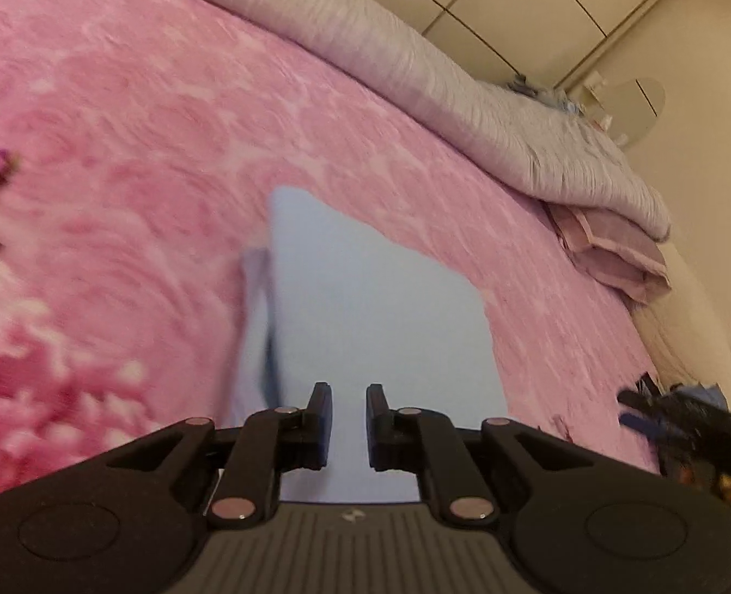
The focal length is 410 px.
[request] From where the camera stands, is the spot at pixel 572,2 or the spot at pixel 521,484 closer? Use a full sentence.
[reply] Of the two, the spot at pixel 572,2 and the spot at pixel 521,484, the one nearest the camera is the spot at pixel 521,484.
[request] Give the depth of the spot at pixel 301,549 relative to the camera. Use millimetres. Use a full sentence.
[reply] The spot at pixel 301,549 appears at a camera distance of 51 mm.
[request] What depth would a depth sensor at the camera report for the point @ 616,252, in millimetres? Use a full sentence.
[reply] The range from the camera to the point @ 616,252 is 985 mm.
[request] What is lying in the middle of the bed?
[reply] a folded light blue cloth
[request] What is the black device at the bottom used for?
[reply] gripping and picking up objects
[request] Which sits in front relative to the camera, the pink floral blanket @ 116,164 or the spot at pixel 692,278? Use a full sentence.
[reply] Of the pink floral blanket @ 116,164 and the spot at pixel 692,278, the one in front from the camera's view is the pink floral blanket @ 116,164.
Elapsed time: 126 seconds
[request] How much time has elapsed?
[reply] 126 seconds
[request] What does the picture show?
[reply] A black gripper is in front of a folded light blue cloth on a bed with a pink floral cover, with a rolled pale quilt along the far side.
